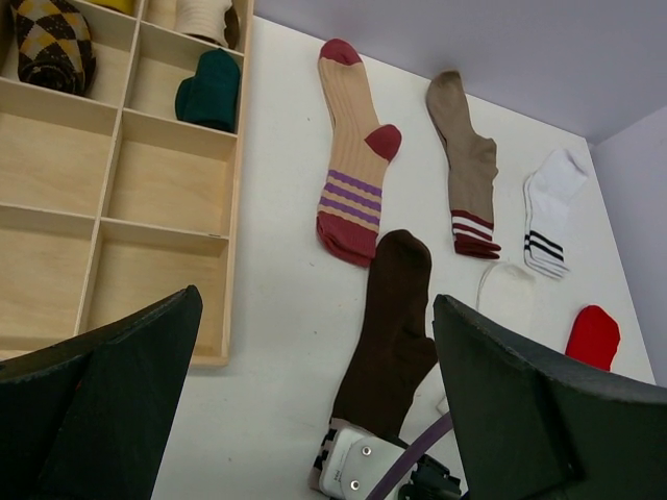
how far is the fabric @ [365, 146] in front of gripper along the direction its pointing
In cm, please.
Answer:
approximately 36.5 cm
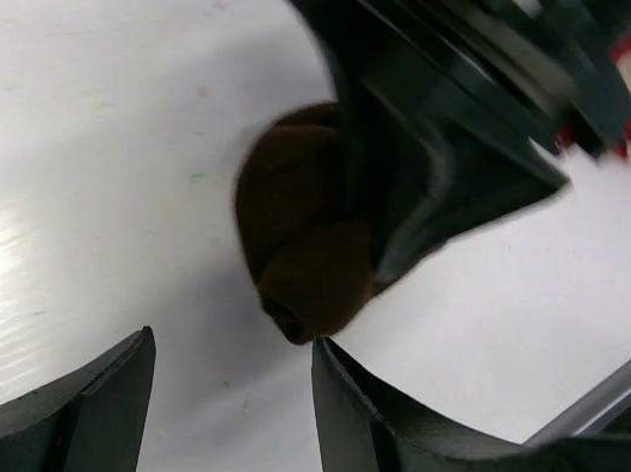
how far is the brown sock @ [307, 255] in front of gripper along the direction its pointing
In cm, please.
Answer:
approximately 5.0 cm
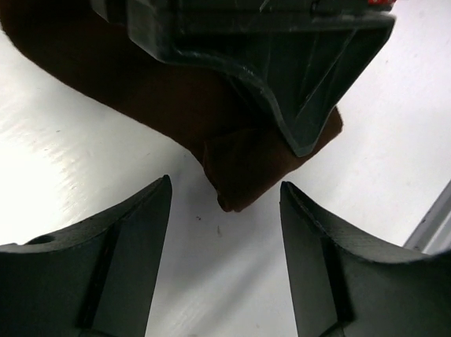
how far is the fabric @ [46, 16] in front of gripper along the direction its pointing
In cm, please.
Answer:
approximately 6.8 cm
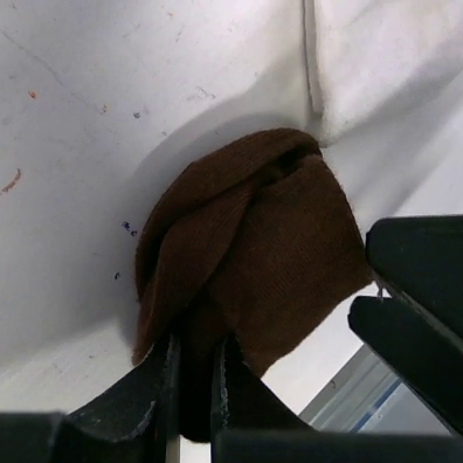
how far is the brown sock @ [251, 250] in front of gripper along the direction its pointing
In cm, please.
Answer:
approximately 0.6 cm
